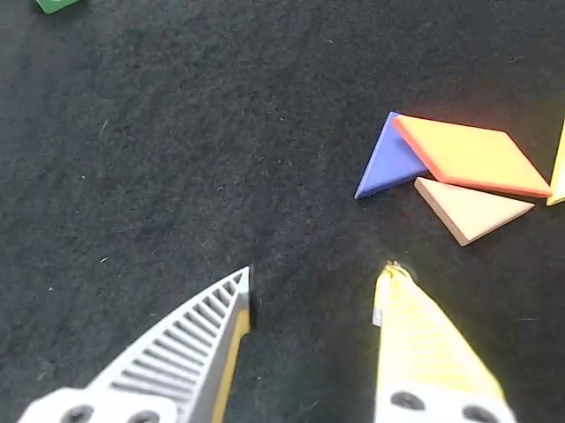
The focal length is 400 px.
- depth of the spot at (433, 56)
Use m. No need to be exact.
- ~0.22 m
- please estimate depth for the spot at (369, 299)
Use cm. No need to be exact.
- ~17 cm
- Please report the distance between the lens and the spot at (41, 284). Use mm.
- ~178 mm
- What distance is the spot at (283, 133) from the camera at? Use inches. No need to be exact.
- ~8 in
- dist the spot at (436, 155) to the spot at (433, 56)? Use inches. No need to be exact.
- ~3 in
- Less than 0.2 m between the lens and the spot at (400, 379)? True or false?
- true
